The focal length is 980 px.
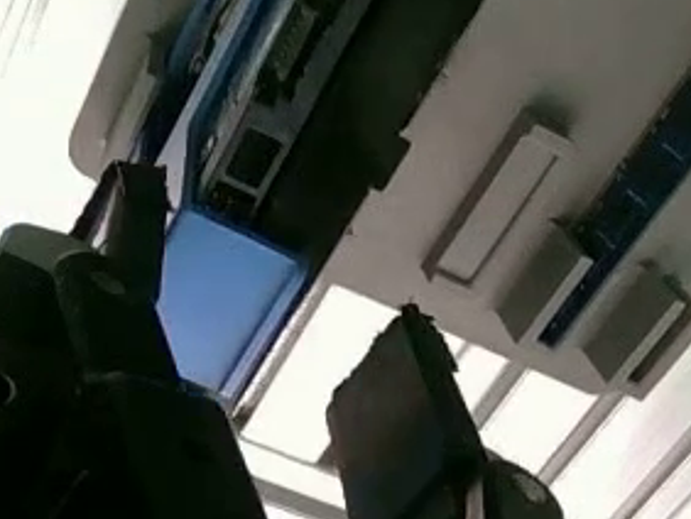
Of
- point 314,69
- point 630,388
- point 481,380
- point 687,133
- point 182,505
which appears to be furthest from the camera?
point 481,380

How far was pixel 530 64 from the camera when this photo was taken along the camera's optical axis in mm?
297

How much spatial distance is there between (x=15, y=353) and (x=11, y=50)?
20.4 centimetres

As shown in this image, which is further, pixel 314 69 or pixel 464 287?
pixel 464 287

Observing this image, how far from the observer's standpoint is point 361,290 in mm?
322

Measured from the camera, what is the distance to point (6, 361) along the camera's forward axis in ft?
0.323

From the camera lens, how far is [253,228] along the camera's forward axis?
14.5cm

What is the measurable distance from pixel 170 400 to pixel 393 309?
238mm

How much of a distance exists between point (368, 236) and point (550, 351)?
0.259 feet

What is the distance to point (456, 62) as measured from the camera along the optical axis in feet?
0.960

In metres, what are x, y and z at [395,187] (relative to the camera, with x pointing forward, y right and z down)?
(0.306, 0.014, -0.022)

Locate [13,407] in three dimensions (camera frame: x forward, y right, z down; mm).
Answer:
(100, -36, 16)

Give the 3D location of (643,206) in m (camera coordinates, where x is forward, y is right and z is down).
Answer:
(0.300, 0.085, -0.015)

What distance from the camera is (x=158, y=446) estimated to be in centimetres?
8.4

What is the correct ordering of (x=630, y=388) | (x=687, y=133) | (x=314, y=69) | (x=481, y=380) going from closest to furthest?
(x=314, y=69)
(x=687, y=133)
(x=630, y=388)
(x=481, y=380)

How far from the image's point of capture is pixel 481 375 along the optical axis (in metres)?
0.354

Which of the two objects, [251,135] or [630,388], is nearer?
[251,135]

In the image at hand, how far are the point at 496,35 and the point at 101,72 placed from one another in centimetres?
11.3

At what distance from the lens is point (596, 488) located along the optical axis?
0.385 m

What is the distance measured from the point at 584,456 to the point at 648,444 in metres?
0.024

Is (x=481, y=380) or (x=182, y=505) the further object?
(x=481, y=380)

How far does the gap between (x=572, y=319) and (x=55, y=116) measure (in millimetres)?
168

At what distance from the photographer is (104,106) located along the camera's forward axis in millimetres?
284
